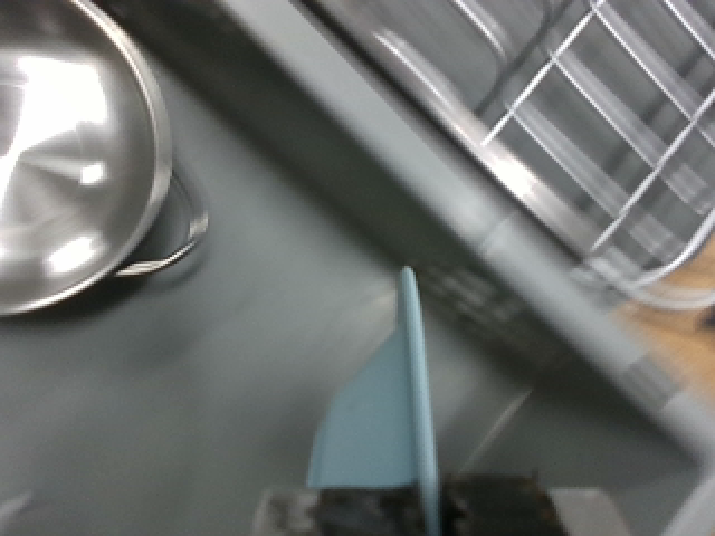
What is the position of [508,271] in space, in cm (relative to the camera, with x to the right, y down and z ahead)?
(4.5, 0.1, 22.1)

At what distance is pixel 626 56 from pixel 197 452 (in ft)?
0.91

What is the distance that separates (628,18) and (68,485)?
338 millimetres

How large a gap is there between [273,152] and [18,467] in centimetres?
17.4

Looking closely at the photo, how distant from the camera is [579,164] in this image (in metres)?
0.33

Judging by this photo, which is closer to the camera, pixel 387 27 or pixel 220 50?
pixel 220 50

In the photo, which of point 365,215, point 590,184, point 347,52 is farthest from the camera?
point 590,184

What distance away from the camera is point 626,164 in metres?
0.34

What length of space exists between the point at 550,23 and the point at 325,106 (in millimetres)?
169

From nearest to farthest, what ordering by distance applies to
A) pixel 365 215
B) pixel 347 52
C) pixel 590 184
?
pixel 347 52, pixel 365 215, pixel 590 184

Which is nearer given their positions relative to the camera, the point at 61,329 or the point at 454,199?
the point at 454,199

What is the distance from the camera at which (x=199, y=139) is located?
0.988ft

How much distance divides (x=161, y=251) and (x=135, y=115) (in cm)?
6.2

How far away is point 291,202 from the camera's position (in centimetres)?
31.4

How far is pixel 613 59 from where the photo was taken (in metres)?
0.34

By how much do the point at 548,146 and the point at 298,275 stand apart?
0.13 m

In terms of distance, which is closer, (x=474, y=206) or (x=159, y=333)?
(x=474, y=206)

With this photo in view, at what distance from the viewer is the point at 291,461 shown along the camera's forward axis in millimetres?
322

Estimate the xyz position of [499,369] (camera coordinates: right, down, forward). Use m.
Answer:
(0.066, 0.052, 0.348)

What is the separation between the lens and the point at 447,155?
21.3 centimetres

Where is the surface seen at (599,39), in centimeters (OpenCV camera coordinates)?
(11.2, -11.0, 33.3)

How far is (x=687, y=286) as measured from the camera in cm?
36.3

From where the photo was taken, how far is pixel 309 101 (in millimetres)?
209
